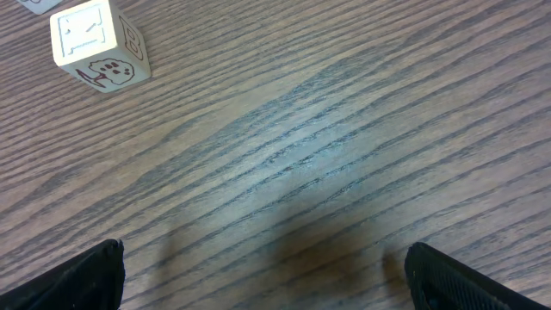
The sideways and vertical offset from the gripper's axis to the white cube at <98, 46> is 79 mm to the left and 63 mm up.
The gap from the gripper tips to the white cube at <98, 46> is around 119 mm.
